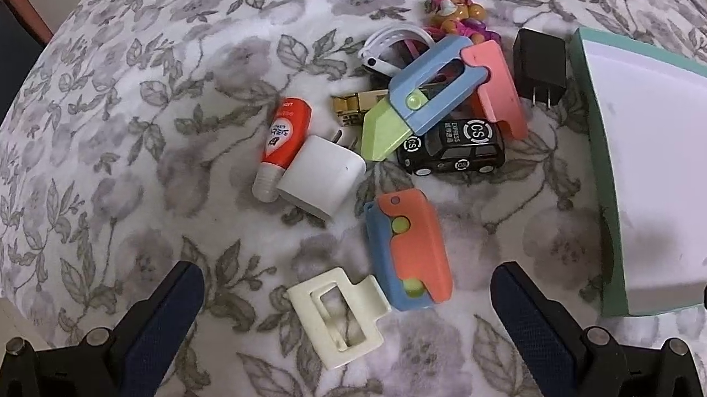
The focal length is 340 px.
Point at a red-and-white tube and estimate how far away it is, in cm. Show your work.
Position in the image: (290, 123)
Endpoints: (258, 198), (302, 100)
Apparent size = √((302 − 258)² + (198 − 100)²) = 107 px
Physical size ≈ 7.6 cm
Distance from the camera = focal length × physical size ÷ apparent size = 340 × 7.6 ÷ 107 = 24.1 cm
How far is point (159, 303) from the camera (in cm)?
7.7
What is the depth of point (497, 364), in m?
0.17
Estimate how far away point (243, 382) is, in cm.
17.9
